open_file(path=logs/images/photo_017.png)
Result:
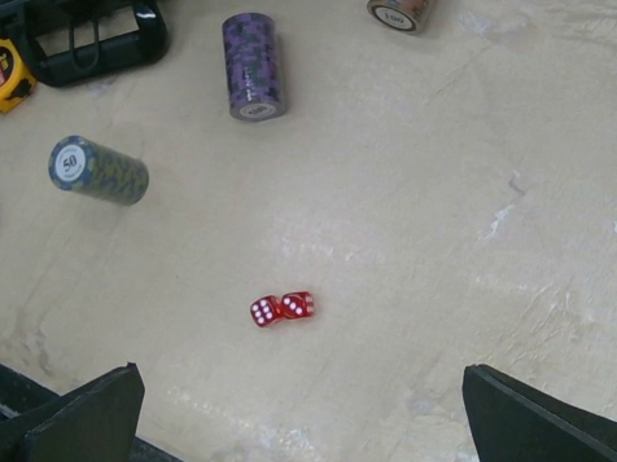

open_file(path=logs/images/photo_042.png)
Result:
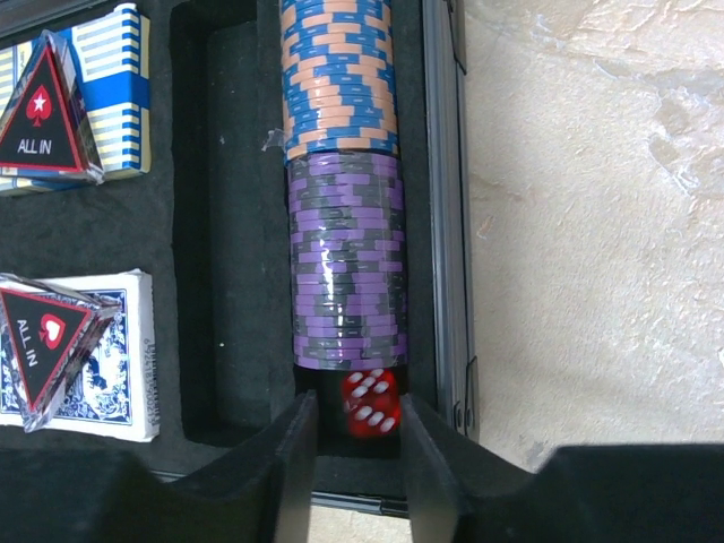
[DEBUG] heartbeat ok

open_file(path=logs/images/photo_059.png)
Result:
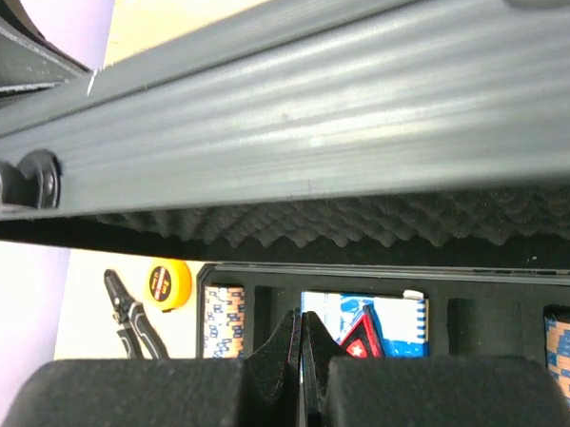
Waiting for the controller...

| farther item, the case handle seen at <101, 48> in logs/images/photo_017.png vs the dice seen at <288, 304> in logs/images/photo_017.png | case handle |
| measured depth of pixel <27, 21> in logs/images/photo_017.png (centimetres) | 46 |
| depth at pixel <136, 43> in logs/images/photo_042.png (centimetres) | 20 |
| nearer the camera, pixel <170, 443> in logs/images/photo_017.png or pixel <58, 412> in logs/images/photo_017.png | pixel <58, 412> in logs/images/photo_017.png |
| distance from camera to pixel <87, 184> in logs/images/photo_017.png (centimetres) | 40 |
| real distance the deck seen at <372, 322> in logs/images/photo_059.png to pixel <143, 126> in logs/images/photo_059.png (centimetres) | 21 |
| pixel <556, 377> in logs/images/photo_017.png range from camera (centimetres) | 33 |
